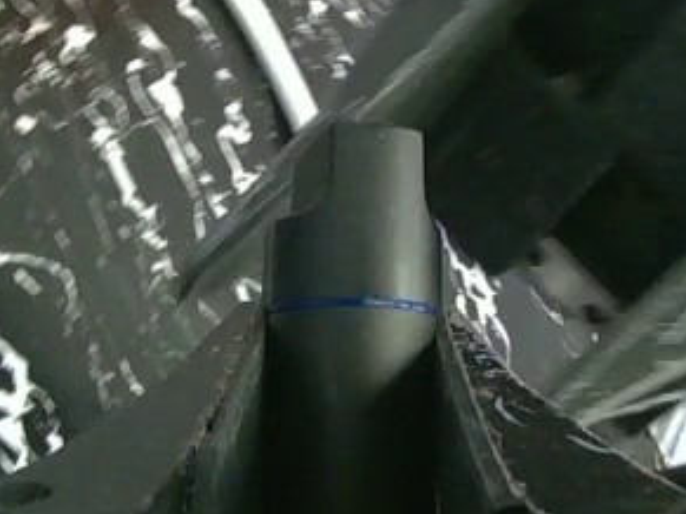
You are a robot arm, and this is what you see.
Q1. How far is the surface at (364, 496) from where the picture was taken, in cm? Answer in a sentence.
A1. From the lens, the surface at (364, 496) is about 11.8 cm away.

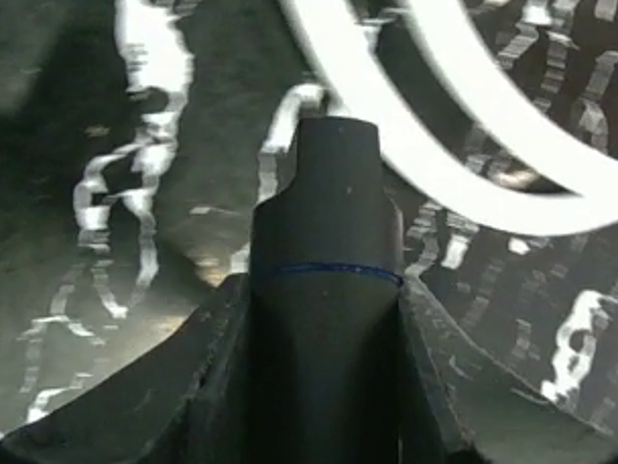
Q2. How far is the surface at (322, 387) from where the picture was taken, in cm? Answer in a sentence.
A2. From the lens, the surface at (322, 387) is about 12.1 cm away.

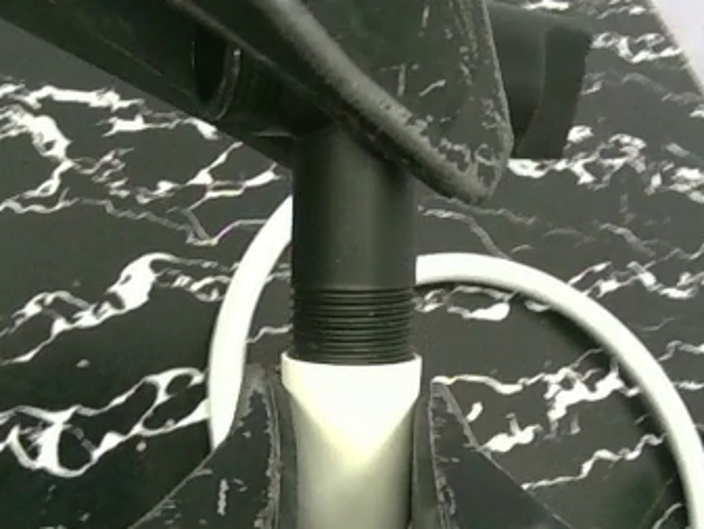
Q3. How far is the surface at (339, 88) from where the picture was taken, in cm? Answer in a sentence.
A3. From the lens, the surface at (339, 88) is about 10.5 cm away.

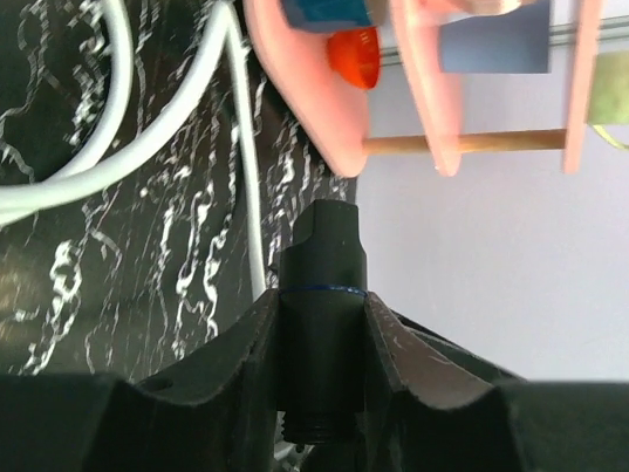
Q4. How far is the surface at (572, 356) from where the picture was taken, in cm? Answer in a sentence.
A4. From the lens, the surface at (572, 356) is about 73.2 cm away.

